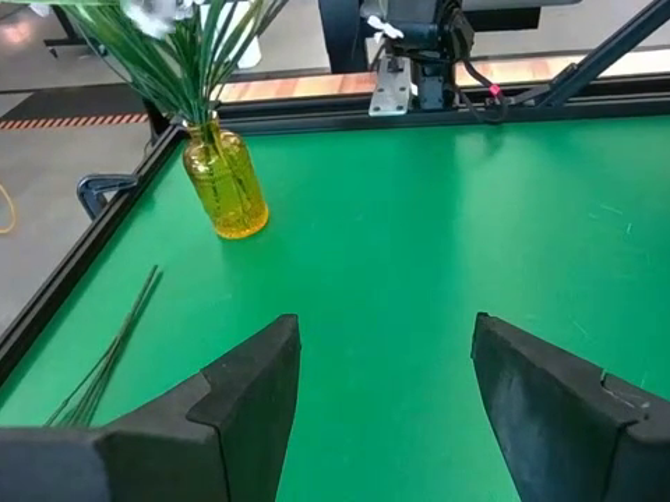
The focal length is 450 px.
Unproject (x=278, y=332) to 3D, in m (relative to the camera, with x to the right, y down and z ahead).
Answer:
(-0.012, 0.017, 0.095)

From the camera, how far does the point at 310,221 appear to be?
1.610 ft

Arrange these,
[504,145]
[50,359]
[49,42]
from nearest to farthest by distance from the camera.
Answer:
[50,359]
[504,145]
[49,42]

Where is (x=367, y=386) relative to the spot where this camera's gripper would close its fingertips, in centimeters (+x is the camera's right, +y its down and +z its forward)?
(1.2, 8.3, 23.0)

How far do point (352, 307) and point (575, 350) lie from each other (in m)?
0.18

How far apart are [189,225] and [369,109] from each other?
0.29 m

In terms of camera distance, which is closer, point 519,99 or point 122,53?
point 122,53

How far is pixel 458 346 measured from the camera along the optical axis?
351 mm

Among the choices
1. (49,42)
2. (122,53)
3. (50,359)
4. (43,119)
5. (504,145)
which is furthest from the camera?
(49,42)

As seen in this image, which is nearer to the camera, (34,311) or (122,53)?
(122,53)

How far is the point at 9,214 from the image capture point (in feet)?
7.30

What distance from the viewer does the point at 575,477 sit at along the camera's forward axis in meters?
0.07

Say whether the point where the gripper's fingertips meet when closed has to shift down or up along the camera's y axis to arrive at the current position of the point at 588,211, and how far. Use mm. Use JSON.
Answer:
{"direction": "up", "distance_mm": 59}

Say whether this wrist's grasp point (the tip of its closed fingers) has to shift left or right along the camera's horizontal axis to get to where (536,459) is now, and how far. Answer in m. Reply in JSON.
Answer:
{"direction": "right", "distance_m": 0.022}

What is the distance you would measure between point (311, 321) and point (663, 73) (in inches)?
21.45

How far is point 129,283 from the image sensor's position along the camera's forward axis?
46.5cm

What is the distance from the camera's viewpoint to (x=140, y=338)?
41.1 cm

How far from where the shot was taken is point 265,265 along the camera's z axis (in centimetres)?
45.2

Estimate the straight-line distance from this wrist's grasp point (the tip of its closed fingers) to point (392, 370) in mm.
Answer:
250

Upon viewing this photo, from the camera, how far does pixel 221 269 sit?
0.46 meters

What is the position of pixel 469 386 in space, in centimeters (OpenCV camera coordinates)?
(9.8, 9.9, 32.5)

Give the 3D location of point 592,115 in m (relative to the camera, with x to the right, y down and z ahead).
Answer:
(0.314, -0.166, 0.541)

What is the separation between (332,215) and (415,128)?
18.7cm

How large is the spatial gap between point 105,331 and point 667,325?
0.48 metres

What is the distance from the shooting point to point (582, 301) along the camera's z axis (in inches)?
14.24

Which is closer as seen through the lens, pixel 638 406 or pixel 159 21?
pixel 638 406

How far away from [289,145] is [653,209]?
0.42m
